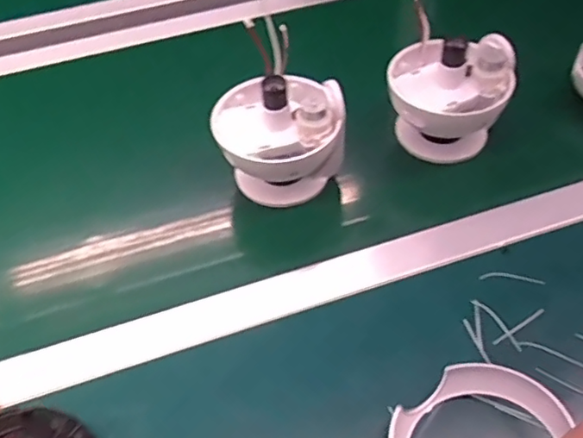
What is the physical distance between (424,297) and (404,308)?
0.02 metres

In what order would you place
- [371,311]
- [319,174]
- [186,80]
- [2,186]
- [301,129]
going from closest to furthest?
[371,311] < [301,129] < [319,174] < [186,80] < [2,186]

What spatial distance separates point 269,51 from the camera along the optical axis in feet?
1.87

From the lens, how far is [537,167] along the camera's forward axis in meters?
0.85

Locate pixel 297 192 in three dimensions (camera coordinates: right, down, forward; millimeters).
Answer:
(7, -27, 596)

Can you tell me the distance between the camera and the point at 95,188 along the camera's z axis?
2.970 ft

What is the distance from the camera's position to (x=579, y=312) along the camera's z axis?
49.4cm

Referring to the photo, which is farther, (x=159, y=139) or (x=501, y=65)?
(x=159, y=139)

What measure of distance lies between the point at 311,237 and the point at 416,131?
0.18 metres

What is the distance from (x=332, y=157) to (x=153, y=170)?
377 millimetres

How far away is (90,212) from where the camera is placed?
0.93 m

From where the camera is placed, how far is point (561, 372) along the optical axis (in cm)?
46.2

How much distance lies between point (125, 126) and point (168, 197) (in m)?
0.12

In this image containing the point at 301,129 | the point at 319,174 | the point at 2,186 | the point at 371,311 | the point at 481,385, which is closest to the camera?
the point at 481,385

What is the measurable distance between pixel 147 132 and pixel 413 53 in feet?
1.30

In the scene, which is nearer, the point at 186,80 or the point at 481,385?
the point at 481,385

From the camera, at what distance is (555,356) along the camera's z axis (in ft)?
1.53

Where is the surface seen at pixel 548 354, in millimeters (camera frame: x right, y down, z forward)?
(204, 108, 467)

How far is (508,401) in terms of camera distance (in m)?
0.43

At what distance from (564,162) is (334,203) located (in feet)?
1.23

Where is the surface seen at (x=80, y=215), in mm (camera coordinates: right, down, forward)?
(-337, -6, 945)

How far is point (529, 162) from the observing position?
84.7 centimetres

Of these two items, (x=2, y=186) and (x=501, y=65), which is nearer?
(x=501, y=65)
